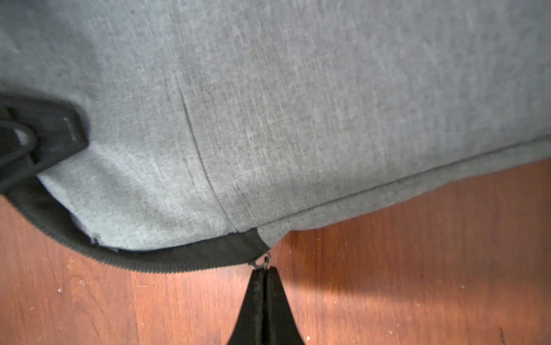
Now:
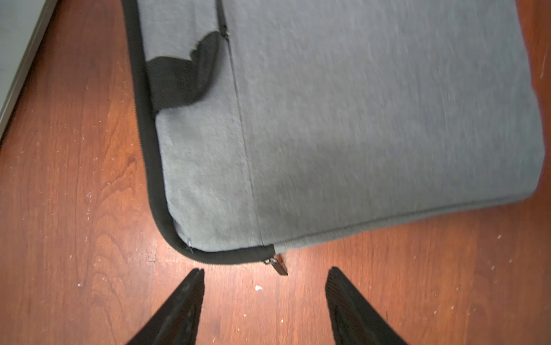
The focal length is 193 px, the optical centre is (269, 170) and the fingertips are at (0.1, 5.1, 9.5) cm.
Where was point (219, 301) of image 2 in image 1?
[214, 311]
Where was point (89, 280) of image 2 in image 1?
[67, 285]
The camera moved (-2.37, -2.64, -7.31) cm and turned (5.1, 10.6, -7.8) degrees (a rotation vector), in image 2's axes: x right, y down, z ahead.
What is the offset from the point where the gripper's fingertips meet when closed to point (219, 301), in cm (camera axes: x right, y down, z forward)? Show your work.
In image 1: (214, 311)
Lens distortion: small
Corrected for the turn = (214, 311) rotated by (-5.1, -10.6, 7.8) degrees = (143, 341)
Shift in x = 143 - 219 = -76 px
Pixels from centre = 143 - 269 = -126 px
Depth = (focal length * move right - pixels from centre * move ahead) / shift = (193 * (-2.37) - (-126) * (-7.31)) / (-76) = (-457.41 - 921.06) / (-76) = -1378.47 / (-76) = 18.1 cm
Right of the camera: about -4.7 cm
Down from the camera: about 11.4 cm
Offset = (right, down, depth) - fingertips = (-4.7, 11.4, 18.1) - (0.1, 5.1, 9.5) = (-4.8, 6.3, 8.6) cm
Between the fingers? no
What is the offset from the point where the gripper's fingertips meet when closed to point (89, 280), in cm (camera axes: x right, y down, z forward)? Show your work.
In image 1: (67, 285)
Lens distortion: small
Corrected for the turn = (67, 285) rotated by (-5.1, -10.6, 7.8) degrees = (-69, 305)
Shift in x = -69 - 89 = -158 px
Pixels from centre = -69 - 269 = -338 px
Depth = (focal length * move right - pixels from centre * move ahead) / shift = (193 * (-2.37) - (-338) * (-7.31)) / (-158) = (-457.41 - 2470.78) / (-158) = -2928.19 / (-158) = 18.5 cm
Right of the camera: about -17.3 cm
Down from the camera: about 9.9 cm
Offset = (right, down, depth) - fingertips = (-17.3, 9.9, 18.5) - (0.1, 5.1, 9.5) = (-17.4, 4.8, 9.0) cm
Between the fingers? no
